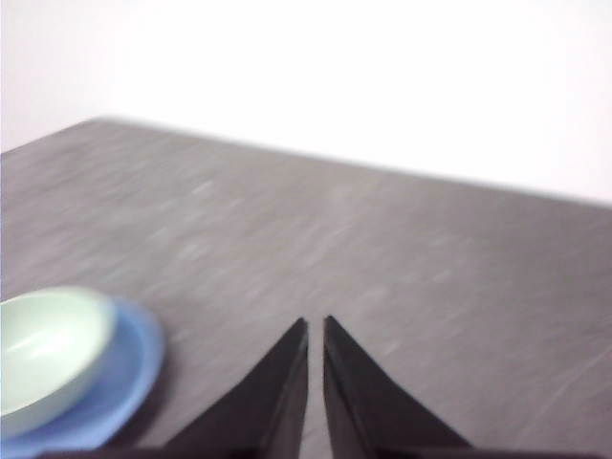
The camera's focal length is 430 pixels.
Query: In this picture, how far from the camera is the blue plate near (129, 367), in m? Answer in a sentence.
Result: It's 0.392 metres away.
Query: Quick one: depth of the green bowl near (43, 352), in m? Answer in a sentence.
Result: The depth is 0.396 metres.
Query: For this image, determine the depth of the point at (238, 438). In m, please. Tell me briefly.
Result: Roughly 0.069 metres.
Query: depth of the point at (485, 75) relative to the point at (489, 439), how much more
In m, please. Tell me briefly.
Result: by 0.296 metres
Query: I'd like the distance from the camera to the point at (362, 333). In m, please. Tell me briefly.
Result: Looks like 0.443 metres.
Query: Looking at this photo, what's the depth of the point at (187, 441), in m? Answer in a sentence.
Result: The depth is 0.068 metres.
